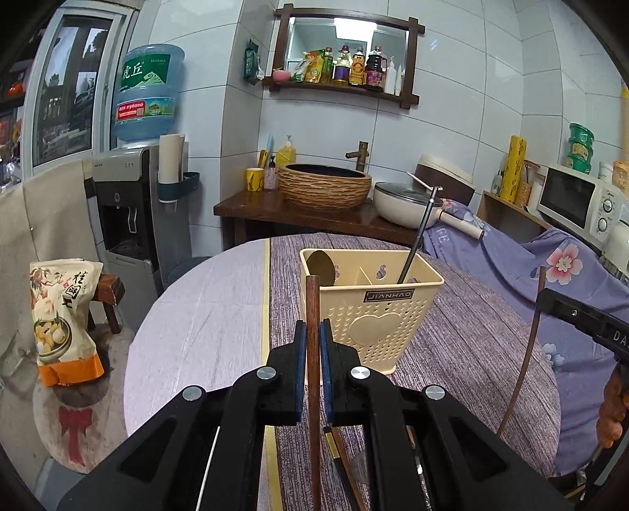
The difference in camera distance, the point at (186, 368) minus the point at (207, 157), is -561 mm.
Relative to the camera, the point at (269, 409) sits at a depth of 66 mm.
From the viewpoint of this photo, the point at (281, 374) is 81 mm away.
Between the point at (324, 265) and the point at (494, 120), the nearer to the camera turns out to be the point at (324, 265).
